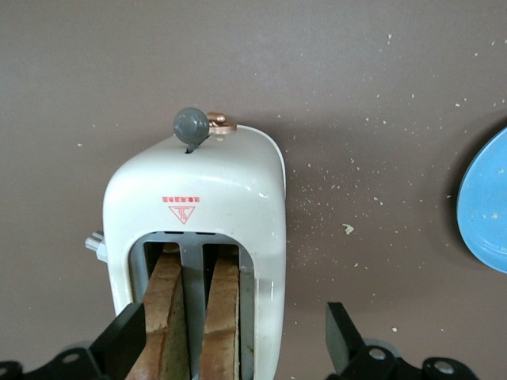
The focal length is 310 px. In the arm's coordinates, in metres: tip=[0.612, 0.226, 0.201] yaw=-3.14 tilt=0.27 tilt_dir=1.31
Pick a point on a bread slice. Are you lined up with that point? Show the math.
Bread slice: at (219, 364)
Where the gripper would land: (246, 257)
Offset right in the image ~ -0.009 m
Offset up in the image ~ -0.026 m
Image right, in the arm's axes = (cos(yaw), sin(yaw)) = (cos(-3.14), sin(-3.14)) = (-1.000, -0.002)
Image up, in the arm's axes = (-sin(yaw), cos(yaw)) = (0.002, -1.000)
Move = offset right * image right + offset up * image up = -0.009 * (-1.000, -0.002) + (-0.026) * (0.002, -1.000) = (0.009, 0.026) m
Goal = tip + move = (0.612, 0.226) + (0.009, 0.026) = (0.621, 0.252) m
Distance to move = sqrt(0.009**2 + 0.026**2) = 0.028 m
Lined up (within 0.02 m)? 0.028 >= 0.02, so no
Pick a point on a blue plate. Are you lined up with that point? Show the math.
Blue plate: at (483, 190)
Where the gripper would land: (246, 257)
Offset right in the image ~ 0.253 m
Offset up in the image ~ -0.003 m
Image right, in the arm's axes = (cos(yaw), sin(yaw)) = (cos(-3.14), sin(-3.14)) = (-1.000, -0.002)
Image up, in the arm's axes = (-sin(yaw), cos(yaw)) = (0.002, -1.000)
Move = offset right * image right + offset up * image up = 0.253 * (-1.000, -0.002) + (-0.003) * (0.002, -1.000) = (-0.253, 0.002) m
Goal = tip + move = (0.612, 0.226) + (-0.253, 0.002) = (0.359, 0.228) m
Distance to move = sqrt((-0.253)**2 + 0.002**2) = 0.253 m
Lined up (within 0.02 m)? 0.253 >= 0.02, so no
